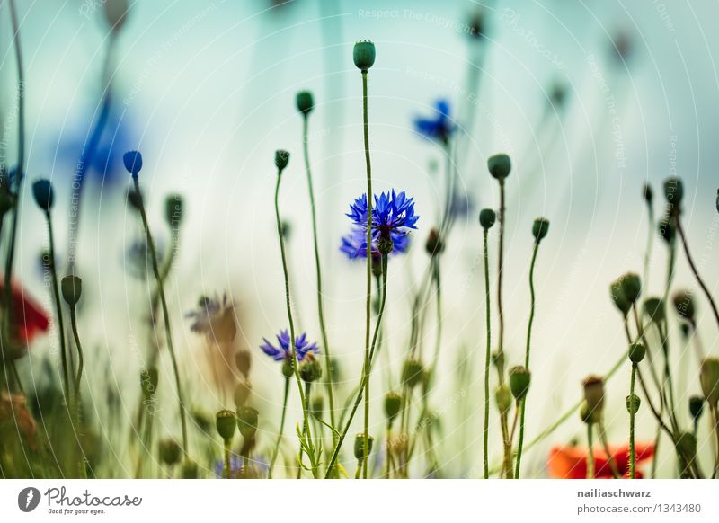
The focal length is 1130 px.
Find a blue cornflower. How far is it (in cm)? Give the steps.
Position in the image: (383, 223)
Endpoints: (340, 247), (413, 204)
Span in the image = √((413 - 340)² + (247 - 204)²) = 85 px
True span ≈ 3.8 cm
Distance from the camera = focal length · true span / span in the image = 1130 · 3.8 / 85 = 50.5 cm
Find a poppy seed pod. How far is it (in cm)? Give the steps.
Position in the image: (594, 396)
Endpoints: (592, 376), (595, 421)
Span in the image = √((595 - 592)² + (421 - 376)²) = 45 px
True span ≈ 2.1 cm
Distance from the camera = focal length · true span / span in the image = 1130 · 2.1 / 45 = 52.7 cm
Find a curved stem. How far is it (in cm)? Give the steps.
Position in the image: (318, 268)
Endpoints: (305, 114), (334, 440)
Span in the image = √((334 - 305)² + (440 - 114)²) = 327 px
True span ≈ 15.8 cm
Distance from the camera = focal length · true span / span in the image = 1130 · 15.8 / 327 = 54.6 cm
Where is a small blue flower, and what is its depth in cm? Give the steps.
Position in the image: (287, 349)
Endpoints: (260, 348), (318, 347)
Span in the image = √((318 - 260)² + (348 - 347)²) = 58 px
True span ≈ 2.7 cm
Distance from the camera = focal length · true span / span in the image = 1130 · 2.7 / 58 = 52.6 cm
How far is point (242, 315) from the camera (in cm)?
55.9
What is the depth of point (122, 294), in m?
0.565
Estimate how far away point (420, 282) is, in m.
0.562
